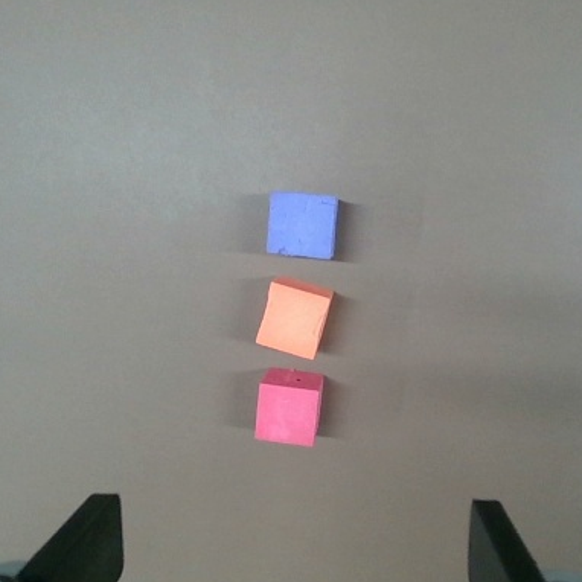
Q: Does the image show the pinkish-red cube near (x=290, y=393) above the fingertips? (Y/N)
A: Y
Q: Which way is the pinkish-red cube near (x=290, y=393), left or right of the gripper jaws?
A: Left
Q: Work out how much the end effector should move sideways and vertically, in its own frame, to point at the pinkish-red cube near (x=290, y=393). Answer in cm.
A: Left by 3.3 centimeters and down by 5.7 centimeters
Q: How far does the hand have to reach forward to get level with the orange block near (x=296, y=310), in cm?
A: 41.7 centimeters
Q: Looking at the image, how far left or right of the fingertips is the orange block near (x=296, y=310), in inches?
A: Left by 1.1 inches
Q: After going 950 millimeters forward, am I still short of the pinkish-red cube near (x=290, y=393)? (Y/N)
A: N
